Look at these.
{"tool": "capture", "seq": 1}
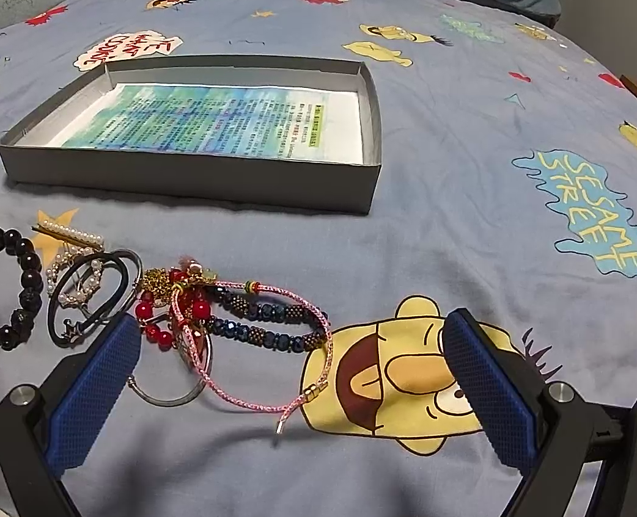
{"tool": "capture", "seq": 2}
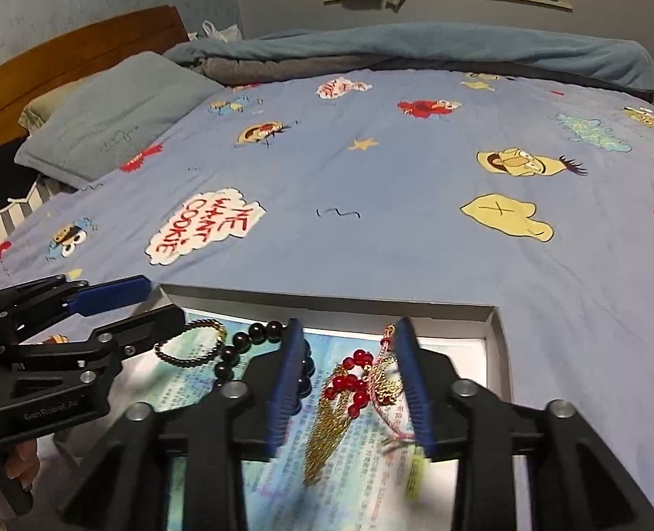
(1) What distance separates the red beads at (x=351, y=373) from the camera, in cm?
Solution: 20.8
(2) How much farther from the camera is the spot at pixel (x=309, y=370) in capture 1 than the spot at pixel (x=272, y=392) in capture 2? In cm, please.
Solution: 9.1
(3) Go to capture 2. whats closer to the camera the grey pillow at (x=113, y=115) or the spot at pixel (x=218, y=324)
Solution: spot at pixel (x=218, y=324)
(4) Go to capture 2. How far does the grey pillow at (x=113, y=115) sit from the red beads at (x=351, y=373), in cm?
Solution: 96.0
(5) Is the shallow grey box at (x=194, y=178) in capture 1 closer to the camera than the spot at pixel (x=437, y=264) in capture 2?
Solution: Yes
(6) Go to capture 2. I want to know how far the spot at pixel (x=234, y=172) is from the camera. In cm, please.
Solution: 49.1
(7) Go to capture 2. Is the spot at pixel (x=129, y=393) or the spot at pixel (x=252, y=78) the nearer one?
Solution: spot at pixel (x=129, y=393)
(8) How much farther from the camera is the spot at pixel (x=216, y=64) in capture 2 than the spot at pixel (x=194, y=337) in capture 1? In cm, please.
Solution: 84.4
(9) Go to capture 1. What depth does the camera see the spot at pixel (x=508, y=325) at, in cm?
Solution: 18.6
